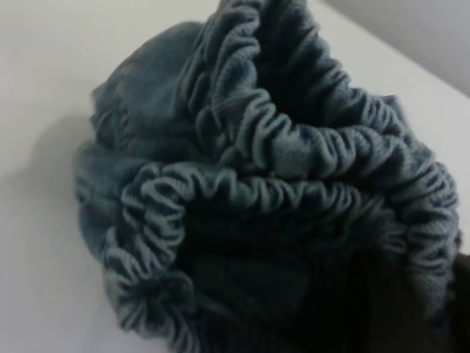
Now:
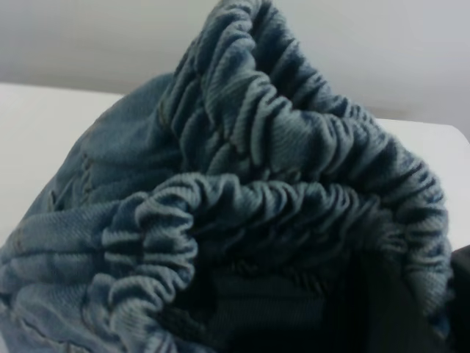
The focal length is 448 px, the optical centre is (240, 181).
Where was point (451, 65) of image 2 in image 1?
out of view
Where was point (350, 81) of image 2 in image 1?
out of view
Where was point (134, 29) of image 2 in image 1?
out of view
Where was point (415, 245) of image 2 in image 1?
moved
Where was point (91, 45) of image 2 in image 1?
out of view
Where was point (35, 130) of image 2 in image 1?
out of view
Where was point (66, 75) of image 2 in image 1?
out of view
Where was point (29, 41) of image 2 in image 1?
out of view
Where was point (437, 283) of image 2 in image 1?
moved
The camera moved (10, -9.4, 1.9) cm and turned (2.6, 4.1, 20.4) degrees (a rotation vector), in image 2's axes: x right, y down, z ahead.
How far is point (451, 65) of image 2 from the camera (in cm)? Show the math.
Match in image 1: out of view, so can't triangulate
Depth by eye ≈ 68.0 cm
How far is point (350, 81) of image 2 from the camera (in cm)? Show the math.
Match in image 1: out of view, so can't triangulate
Depth by eye ≈ 64.5 cm
